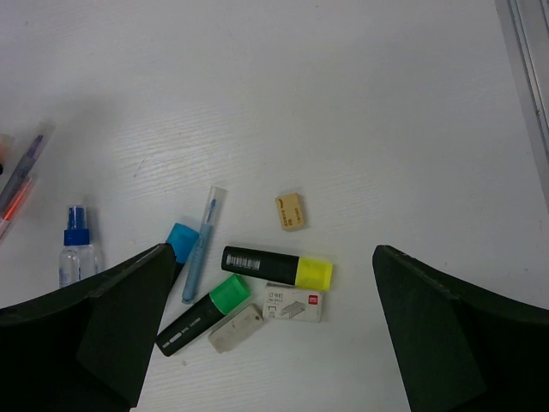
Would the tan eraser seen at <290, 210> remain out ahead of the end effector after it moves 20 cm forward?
No

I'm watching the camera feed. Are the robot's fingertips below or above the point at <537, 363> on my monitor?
Above

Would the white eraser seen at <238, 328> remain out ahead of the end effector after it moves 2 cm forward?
Yes

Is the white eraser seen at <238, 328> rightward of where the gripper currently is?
No

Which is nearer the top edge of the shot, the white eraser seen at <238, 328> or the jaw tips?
The jaw tips

